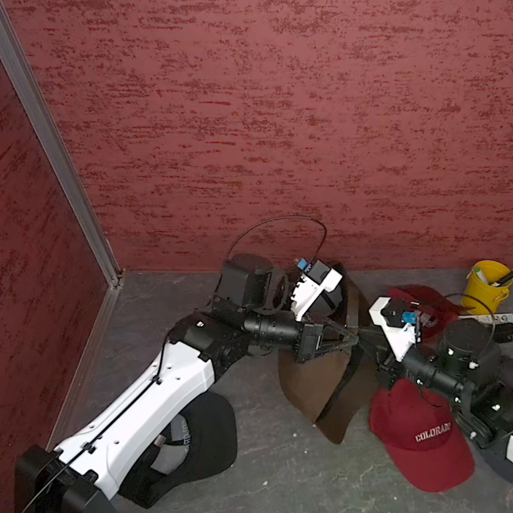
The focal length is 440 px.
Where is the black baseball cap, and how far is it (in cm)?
(200, 441), 90.1 cm
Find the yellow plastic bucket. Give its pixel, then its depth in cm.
(488, 282), 110.8 cm
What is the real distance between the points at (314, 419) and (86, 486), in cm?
38.6
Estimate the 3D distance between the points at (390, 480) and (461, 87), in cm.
78.8
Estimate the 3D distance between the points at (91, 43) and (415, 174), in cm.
70.0
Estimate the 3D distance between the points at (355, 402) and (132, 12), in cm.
81.4
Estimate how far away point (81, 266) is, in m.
1.114
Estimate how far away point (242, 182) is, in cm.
103.9
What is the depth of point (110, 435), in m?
0.450
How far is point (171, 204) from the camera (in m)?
1.087
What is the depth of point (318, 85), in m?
0.861
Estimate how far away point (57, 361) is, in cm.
101.9
